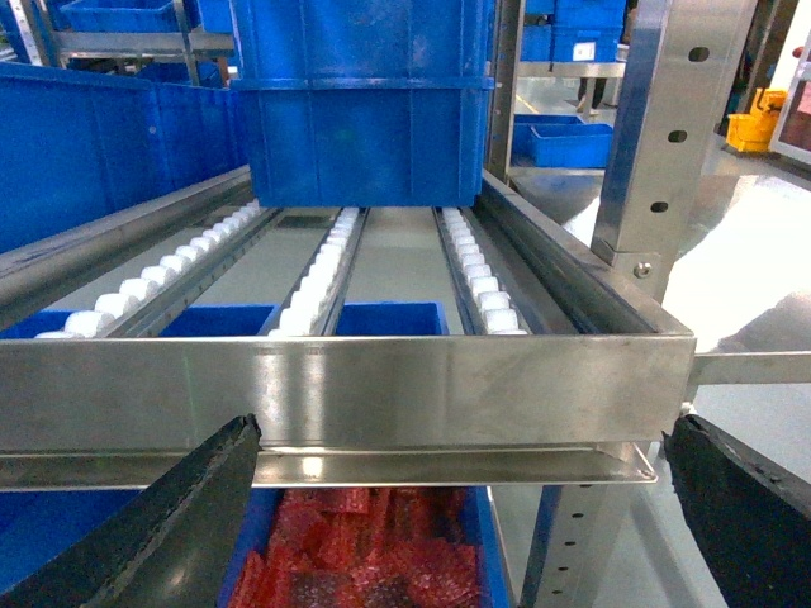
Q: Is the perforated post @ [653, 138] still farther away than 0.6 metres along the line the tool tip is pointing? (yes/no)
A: No.
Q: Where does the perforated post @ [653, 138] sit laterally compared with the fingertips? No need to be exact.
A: Right by 6 inches.
